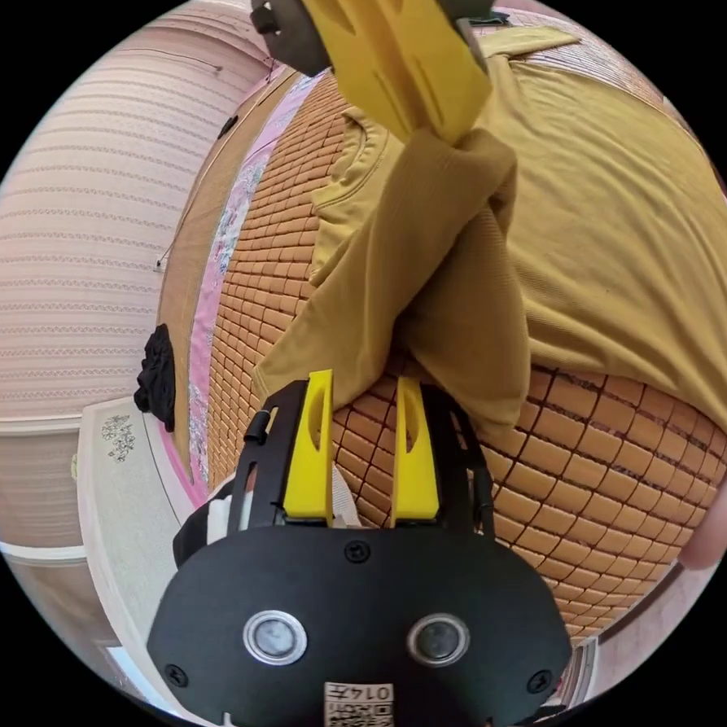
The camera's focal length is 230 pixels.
closer one (point x=557, y=296, point x=278, y=203): Point x=557, y=296
which farther point x=524, y=530 vs point x=191, y=487: Point x=191, y=487
point x=389, y=385 → point x=278, y=203 length: 36.0cm
point x=237, y=196 camera range: 43.8cm
point x=389, y=385 depth from viewpoint: 20.6cm
point x=380, y=418 depth: 21.1cm
